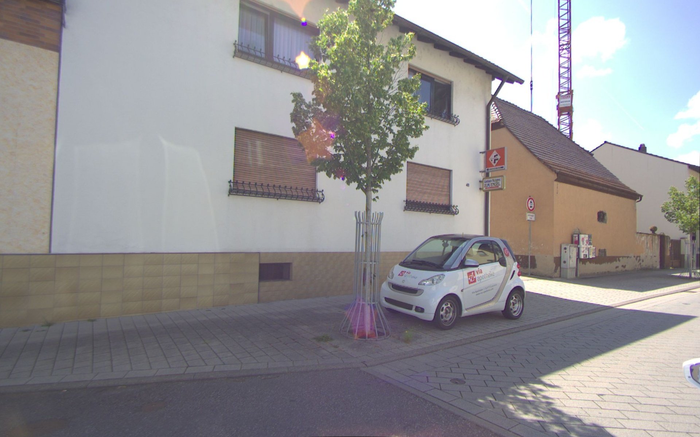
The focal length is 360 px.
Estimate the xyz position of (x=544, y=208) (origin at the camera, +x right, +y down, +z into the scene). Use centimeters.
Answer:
(819, -52, 1534)

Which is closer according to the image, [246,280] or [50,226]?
[50,226]

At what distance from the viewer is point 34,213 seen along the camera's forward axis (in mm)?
5574

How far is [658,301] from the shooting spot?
9408 millimetres

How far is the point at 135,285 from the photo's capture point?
630 cm

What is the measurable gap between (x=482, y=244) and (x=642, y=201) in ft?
97.6

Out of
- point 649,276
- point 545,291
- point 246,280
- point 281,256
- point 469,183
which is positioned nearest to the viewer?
point 246,280

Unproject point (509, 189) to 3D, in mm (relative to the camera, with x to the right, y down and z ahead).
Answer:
(7273, -1418, 16693)

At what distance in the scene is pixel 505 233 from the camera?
16.8 m

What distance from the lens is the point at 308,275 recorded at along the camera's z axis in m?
8.32

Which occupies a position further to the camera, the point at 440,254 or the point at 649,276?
the point at 649,276

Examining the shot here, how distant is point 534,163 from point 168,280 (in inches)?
591

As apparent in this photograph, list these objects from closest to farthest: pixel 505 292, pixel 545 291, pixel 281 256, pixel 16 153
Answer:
pixel 16 153
pixel 505 292
pixel 281 256
pixel 545 291

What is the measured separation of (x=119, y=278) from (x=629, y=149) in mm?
36040

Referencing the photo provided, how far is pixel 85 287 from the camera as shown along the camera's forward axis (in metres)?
5.88

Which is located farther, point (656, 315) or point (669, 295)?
point (669, 295)

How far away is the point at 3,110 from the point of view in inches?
211

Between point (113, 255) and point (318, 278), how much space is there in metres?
4.12

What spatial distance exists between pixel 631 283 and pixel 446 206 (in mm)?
8103

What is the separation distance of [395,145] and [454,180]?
5762mm

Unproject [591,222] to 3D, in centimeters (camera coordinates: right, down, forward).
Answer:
(1171, 6, 1756)

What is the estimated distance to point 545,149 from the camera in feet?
57.3

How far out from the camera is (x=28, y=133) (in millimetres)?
5555
